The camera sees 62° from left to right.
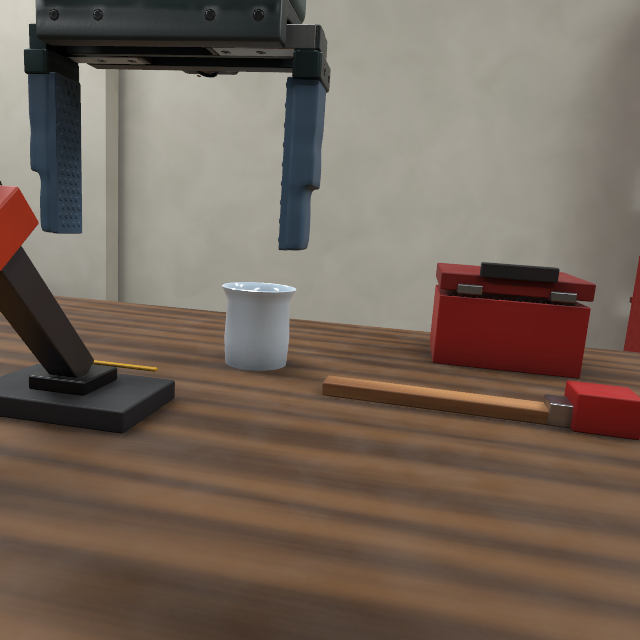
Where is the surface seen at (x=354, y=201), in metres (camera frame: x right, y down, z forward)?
(0.202, -0.695, 3.116)

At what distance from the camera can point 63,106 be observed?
0.26 meters

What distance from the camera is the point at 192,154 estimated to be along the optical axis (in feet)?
10.62

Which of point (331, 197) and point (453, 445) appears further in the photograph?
point (331, 197)

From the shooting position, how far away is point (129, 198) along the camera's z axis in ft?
11.00

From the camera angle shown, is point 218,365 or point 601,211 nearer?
point 218,365

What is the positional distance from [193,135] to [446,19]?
157.6cm

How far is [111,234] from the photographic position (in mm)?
3307

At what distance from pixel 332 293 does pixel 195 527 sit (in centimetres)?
295.5

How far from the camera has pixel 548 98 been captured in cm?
285.4

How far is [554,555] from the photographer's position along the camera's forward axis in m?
0.28

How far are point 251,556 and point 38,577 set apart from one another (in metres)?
0.10

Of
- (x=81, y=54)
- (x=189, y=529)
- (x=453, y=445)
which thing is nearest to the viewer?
(x=81, y=54)

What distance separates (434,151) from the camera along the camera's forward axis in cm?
299.6

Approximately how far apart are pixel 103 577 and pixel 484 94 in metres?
3.15

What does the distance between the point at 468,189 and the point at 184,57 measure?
2.94m

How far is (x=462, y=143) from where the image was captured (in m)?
2.96

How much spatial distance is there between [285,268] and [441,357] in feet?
8.59

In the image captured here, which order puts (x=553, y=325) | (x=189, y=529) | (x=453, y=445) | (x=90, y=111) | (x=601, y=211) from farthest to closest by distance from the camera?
(x=90, y=111)
(x=601, y=211)
(x=553, y=325)
(x=453, y=445)
(x=189, y=529)

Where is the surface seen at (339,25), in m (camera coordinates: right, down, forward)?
(0.109, -1.650, 2.977)

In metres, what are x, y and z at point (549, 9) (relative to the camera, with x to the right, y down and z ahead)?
(1.204, -1.629, 2.787)

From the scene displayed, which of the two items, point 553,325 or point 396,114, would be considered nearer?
point 553,325

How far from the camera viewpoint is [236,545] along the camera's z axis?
0.27 metres
